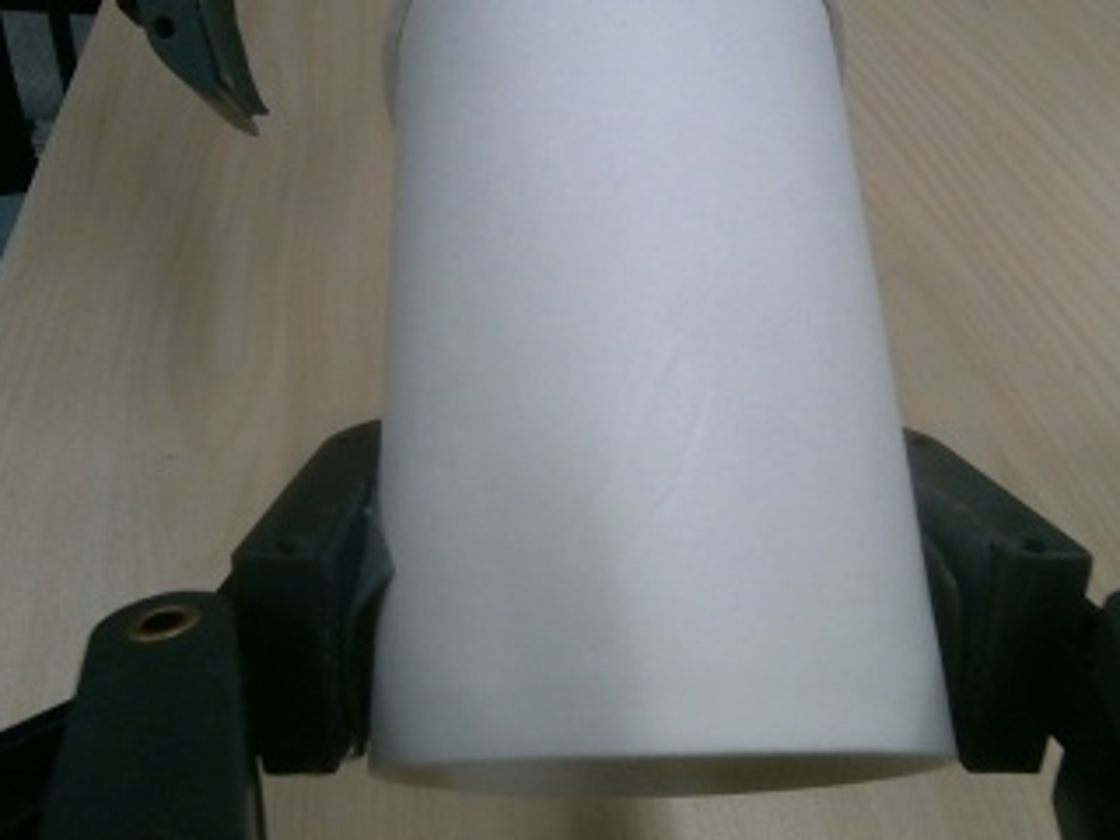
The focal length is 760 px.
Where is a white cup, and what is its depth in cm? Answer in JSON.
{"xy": [656, 383], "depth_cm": 6.7}
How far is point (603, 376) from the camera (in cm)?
6.7
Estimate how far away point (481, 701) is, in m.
0.062
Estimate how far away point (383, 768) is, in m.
0.067
